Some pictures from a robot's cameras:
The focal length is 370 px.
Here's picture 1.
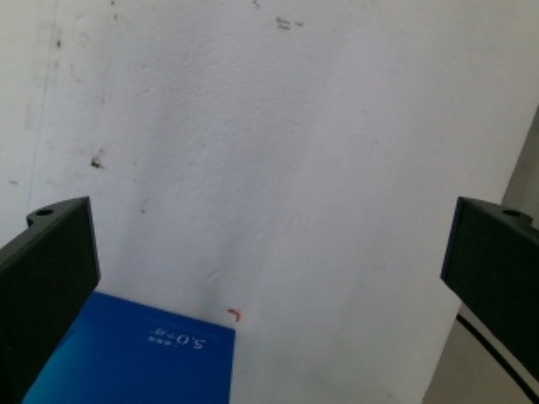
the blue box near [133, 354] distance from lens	0.194 meters
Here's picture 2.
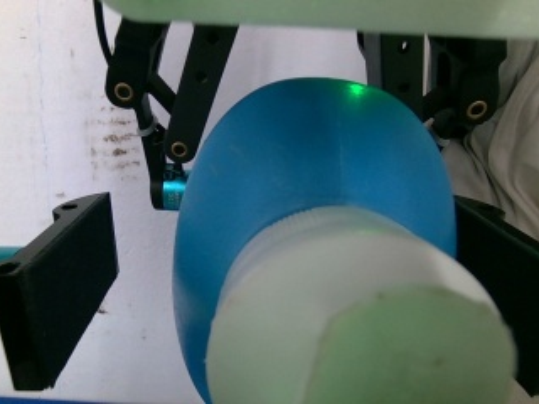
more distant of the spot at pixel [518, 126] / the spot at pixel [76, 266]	The spot at pixel [518, 126]
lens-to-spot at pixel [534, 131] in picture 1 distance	0.386 meters
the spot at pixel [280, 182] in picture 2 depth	0.066 meters
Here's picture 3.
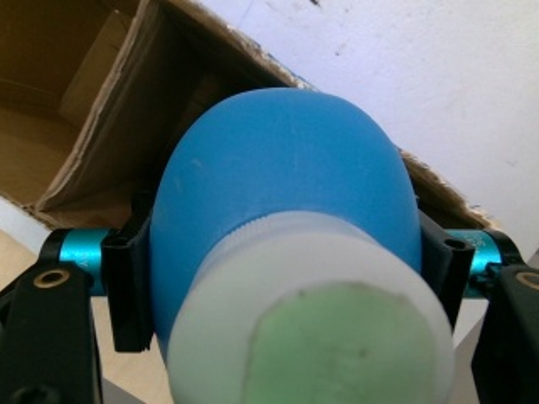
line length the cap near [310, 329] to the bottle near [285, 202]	0.029 meters
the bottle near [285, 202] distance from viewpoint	0.076 meters
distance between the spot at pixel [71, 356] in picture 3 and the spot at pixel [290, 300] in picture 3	0.034 meters
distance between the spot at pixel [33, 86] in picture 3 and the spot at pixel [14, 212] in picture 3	0.125 meters
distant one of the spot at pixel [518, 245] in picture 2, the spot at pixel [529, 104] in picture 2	The spot at pixel [529, 104] in picture 2
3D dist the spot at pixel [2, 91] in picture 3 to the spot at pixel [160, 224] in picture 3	0.210 meters
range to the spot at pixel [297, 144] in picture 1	0.232 meters
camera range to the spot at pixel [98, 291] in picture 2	0.094 meters
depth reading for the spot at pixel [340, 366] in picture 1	0.259 meters
